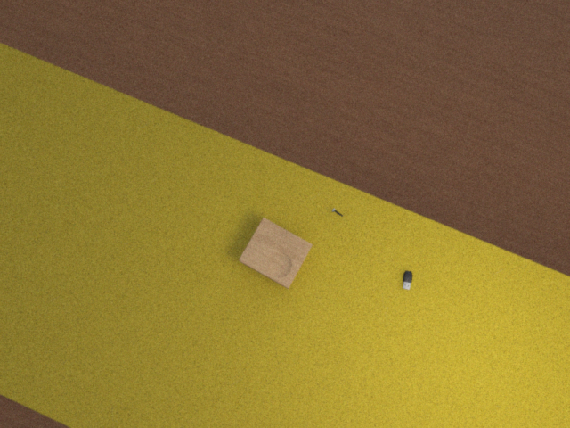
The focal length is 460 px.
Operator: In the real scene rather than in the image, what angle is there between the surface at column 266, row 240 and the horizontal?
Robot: About 0 degrees
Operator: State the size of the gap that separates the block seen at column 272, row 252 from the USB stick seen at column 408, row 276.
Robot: About 168 mm
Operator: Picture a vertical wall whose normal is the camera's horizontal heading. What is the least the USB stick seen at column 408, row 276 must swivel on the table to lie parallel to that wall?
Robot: About 78 degrees
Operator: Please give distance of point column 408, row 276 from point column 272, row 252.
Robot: About 242 mm
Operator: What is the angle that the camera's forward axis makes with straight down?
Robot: About 11 degrees
